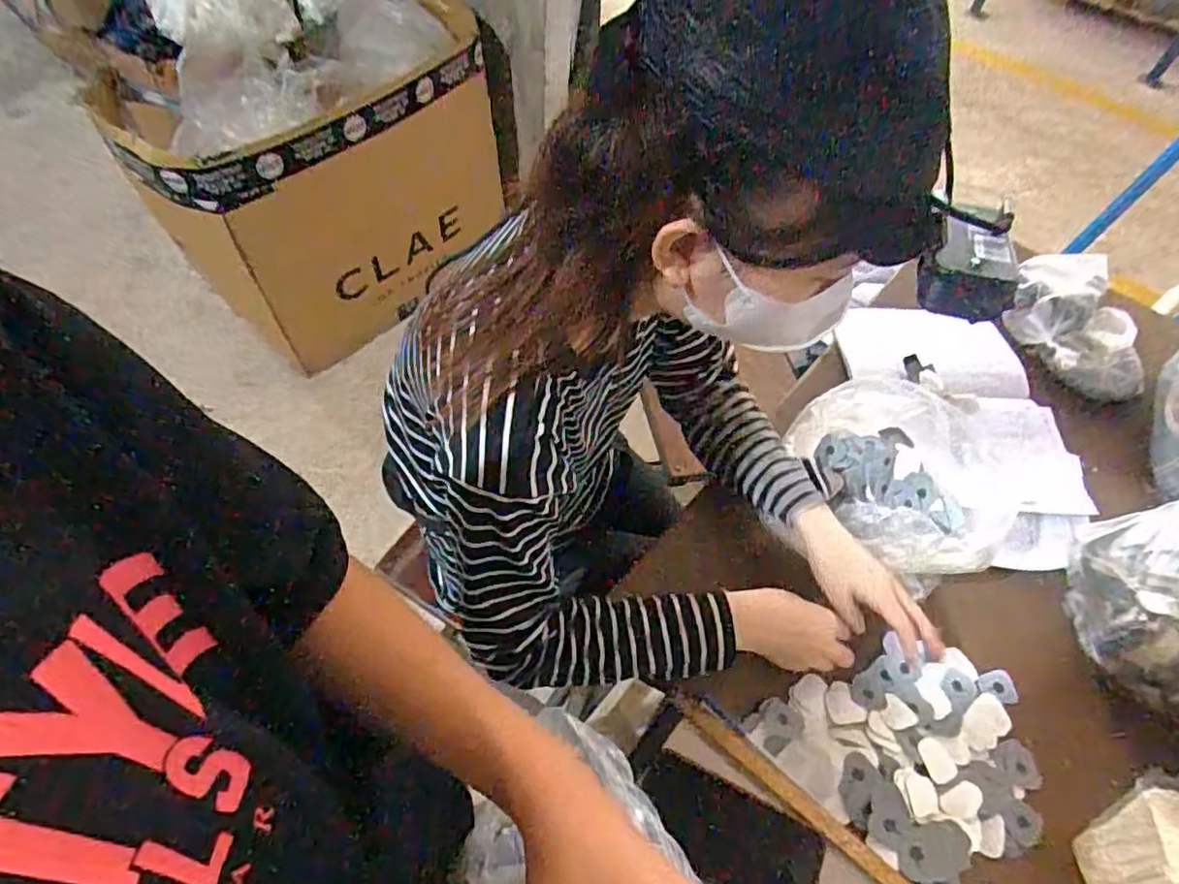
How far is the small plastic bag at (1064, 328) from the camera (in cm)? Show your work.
Edges: (1093, 253), (1093, 400)
Real size ≈ 21.7 cm
Size in the image = 400 - 253 = 147 px
Focal length ≈ 650 px
Depth = focal length * real size / size in the image = 650 * 21.7 / 147 = 96.0 cm
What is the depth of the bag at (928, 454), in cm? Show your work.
Edges: (785, 435), (1017, 515)
Real size ≈ 28.5 cm
Size in the image = sqrt((1017 - 785)^2 + (515 - 435)^2) = 245 px
Depth = focal length * real size / size in the image = 650 * 28.5 / 245 = 75.6 cm
